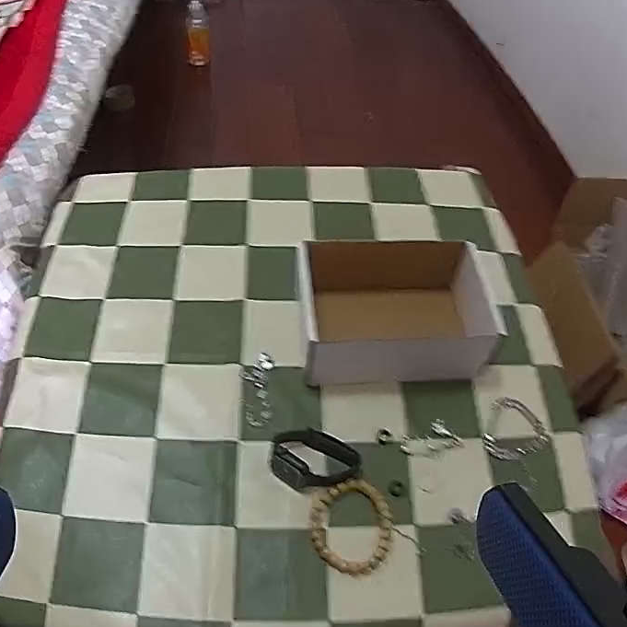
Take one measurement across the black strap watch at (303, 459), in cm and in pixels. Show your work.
True size ≈ 7.8 cm
Endpoints: (269, 464), (357, 452)
Apparent size = √((357 - 269)² + (464 - 452)²) = 89 px
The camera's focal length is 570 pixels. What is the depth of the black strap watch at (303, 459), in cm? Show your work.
Distance from the camera = focal length · true size / apparent size = 570 · 7.8 / 89 = 50.0 cm
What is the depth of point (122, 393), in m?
0.534
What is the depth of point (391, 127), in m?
1.574
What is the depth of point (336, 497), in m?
0.465
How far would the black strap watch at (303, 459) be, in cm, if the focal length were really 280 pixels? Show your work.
Distance from the camera = focal length · true size / apparent size = 280 · 7.8 / 89 = 24.5 cm
